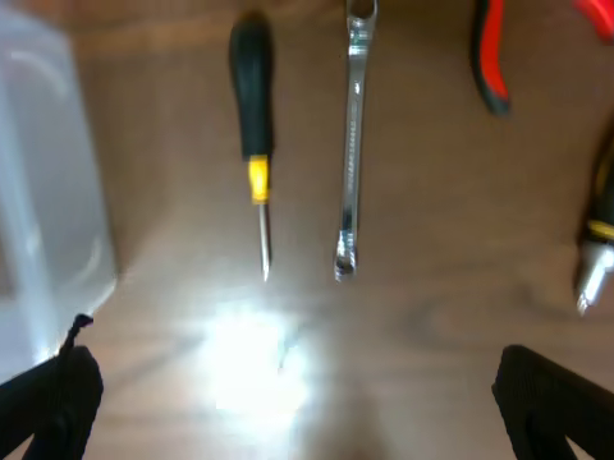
Operator: To push the small black-and-yellow screwdriver at (x=252, y=115) closer to the steel wrench at (x=354, y=142), which way in the camera image should the gripper shove it, right or left?
Robot: right
Operator: If the picture were mirrored vertically, on which side of the small black-and-yellow screwdriver at (x=252, y=115) would the steel wrench at (x=354, y=142) show up, right or left?
Robot: right
